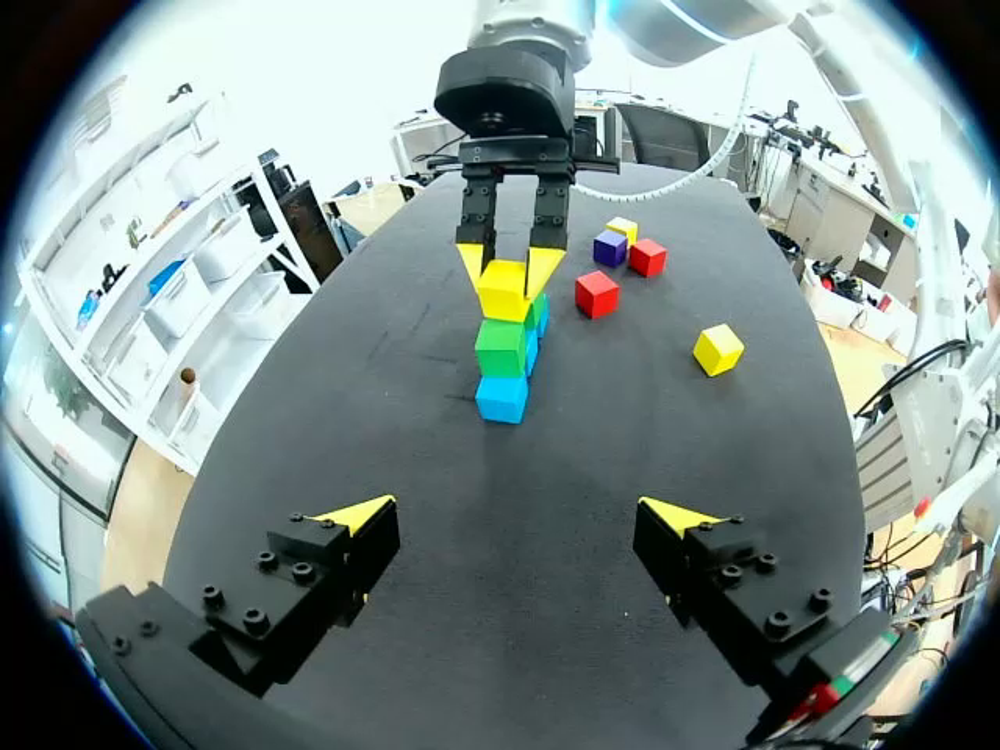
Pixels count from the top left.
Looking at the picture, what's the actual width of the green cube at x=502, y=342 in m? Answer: 0.034 metres.
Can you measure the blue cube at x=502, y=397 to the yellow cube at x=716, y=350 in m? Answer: 0.178 metres.
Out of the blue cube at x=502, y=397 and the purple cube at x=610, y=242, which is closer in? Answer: The blue cube.
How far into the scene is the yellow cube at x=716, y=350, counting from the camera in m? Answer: 0.233 metres.
